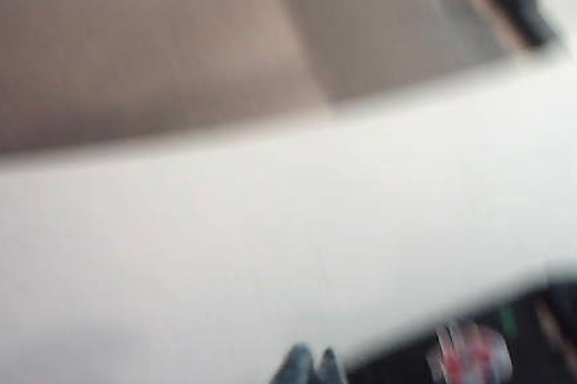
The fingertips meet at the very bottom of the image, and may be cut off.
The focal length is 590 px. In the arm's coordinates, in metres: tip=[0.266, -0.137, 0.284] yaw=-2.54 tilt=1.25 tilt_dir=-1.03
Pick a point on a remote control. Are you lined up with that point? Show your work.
Remote control: at (518, 370)
Going straight down, the gripper lands: below the image
Error right in the image ≈ 0.151 m
Error up in the image ≈ 0.103 m
Image right, in the arm's axes = (cos(yaw), sin(yaw)) = (cos(-2.54), sin(-2.54)) = (-0.824, -0.566)
Image up, in the arm's axes = (-sin(yaw), cos(yaw)) = (0.566, -0.824)
Move = error right × image right + error up × image up = 0.151 × (-0.824, -0.566) + 0.103 × (0.566, -0.824) = (-0.066, -0.170) m
Goal = tip + move = (0.266, -0.137) + (-0.066, -0.170) = (0.200, -0.307) m
Length of the move = √((-0.066)² + (-0.170)²) = 0.182 m
Lined up (within 0.02 m)? 0.182 ≥ 0.02, so no
